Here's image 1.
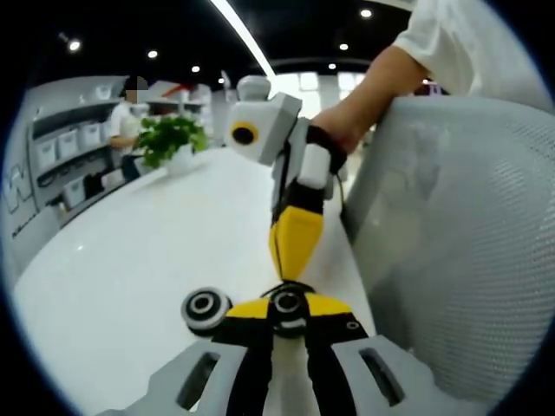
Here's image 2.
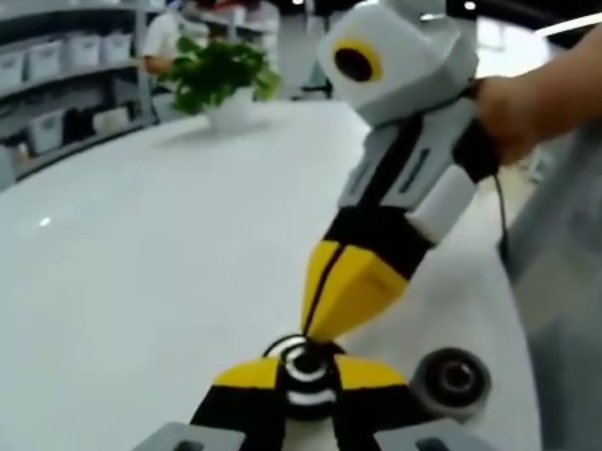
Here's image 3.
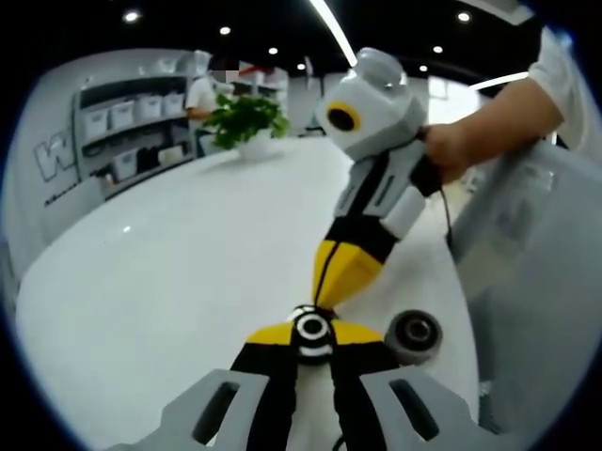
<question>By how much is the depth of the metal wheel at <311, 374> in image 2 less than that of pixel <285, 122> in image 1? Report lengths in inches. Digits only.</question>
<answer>1.6</answer>
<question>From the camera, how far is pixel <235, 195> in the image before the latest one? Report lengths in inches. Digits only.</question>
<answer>13.8</answer>
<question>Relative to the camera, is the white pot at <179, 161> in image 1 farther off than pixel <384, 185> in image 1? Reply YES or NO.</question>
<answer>YES</answer>
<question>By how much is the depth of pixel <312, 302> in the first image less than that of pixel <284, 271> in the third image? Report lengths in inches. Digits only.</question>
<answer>3.9</answer>
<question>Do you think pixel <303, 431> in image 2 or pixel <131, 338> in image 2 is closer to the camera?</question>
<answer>pixel <303, 431> in image 2</answer>
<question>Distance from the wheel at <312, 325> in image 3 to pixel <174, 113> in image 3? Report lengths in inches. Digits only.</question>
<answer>96.6</answer>
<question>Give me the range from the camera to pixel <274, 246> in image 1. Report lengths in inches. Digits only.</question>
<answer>5.4</answer>
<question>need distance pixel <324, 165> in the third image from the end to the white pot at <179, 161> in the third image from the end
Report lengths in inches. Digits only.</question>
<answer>30.5</answer>
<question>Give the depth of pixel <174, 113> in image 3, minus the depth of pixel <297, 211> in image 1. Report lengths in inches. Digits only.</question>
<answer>56.1</answer>
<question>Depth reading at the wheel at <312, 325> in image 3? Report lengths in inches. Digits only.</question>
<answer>5.0</answer>
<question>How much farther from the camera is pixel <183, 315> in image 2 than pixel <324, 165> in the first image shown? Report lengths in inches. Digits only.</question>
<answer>1.8</answer>
